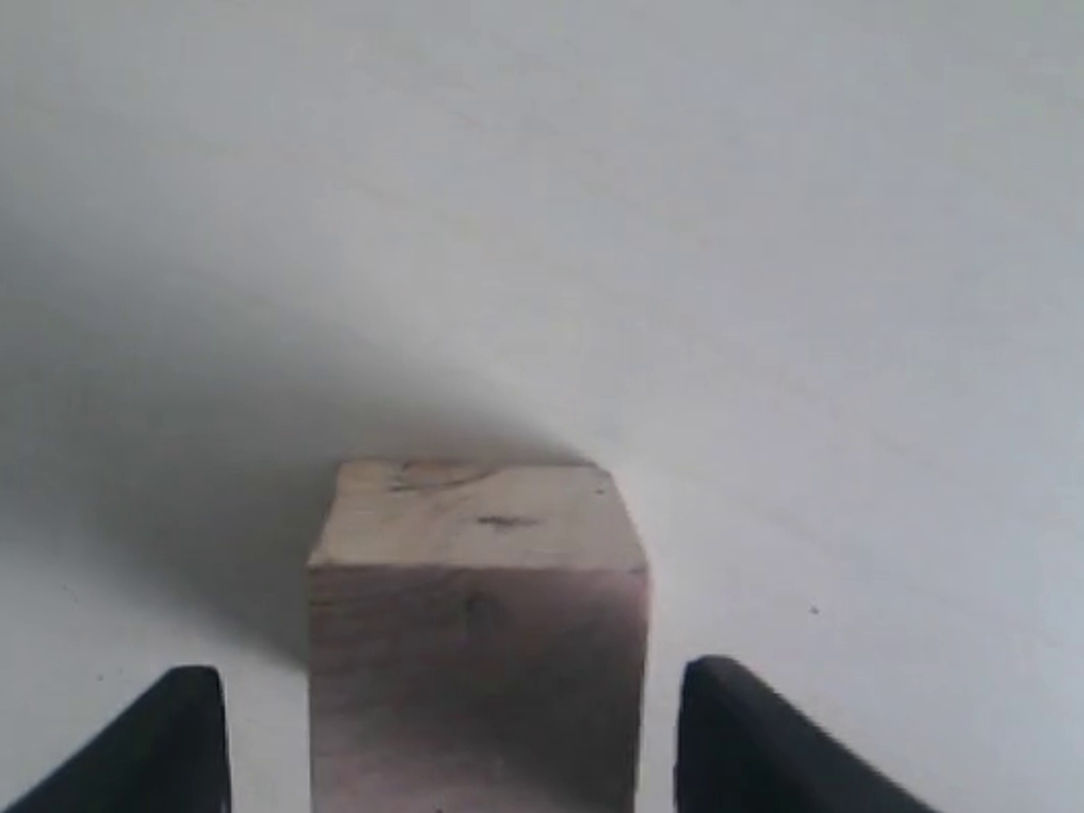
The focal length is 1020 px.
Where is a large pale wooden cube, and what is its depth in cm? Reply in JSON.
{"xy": [477, 593], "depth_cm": 11.3}
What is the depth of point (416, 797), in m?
0.120
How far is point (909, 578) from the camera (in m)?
0.156
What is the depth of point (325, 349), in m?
0.148
